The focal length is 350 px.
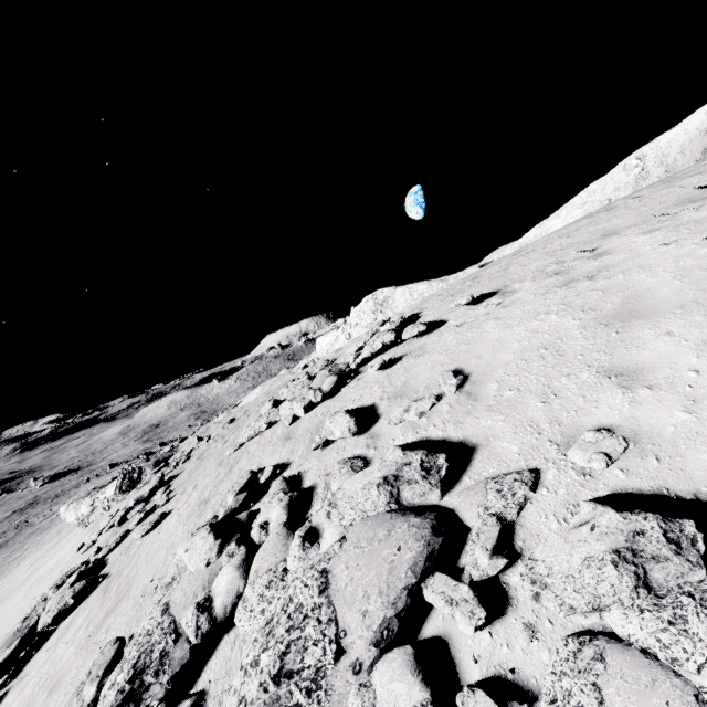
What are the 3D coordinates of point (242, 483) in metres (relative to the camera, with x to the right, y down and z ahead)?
(-2.63, 3.07, 8.36)

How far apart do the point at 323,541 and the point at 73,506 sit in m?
32.6

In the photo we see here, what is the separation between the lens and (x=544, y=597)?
9.43ft

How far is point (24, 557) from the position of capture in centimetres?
3312

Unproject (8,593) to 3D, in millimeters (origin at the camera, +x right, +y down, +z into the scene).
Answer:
(-23987, 16695, 24562)

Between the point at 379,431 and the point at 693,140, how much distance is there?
14.3 m

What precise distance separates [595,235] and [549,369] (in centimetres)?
548

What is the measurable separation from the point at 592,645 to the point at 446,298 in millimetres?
10855

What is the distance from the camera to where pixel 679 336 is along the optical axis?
14.0ft

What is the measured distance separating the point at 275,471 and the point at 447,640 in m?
6.06

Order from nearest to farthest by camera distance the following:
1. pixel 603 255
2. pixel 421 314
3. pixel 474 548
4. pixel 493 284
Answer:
pixel 474 548, pixel 603 255, pixel 493 284, pixel 421 314

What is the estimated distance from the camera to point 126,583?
8.87 m

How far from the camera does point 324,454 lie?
776 cm

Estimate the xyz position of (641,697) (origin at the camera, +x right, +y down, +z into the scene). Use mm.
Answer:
(1843, 2204, 2264)

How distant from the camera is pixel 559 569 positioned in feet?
9.59

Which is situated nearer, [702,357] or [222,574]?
[702,357]

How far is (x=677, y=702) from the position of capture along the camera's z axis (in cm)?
217

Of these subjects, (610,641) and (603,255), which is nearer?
(610,641)

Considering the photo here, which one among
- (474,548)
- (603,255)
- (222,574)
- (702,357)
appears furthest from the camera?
(603,255)

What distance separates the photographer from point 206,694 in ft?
15.3

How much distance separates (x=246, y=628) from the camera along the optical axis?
4715 millimetres

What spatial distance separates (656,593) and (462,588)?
1519mm

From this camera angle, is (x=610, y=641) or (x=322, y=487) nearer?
(x=610, y=641)
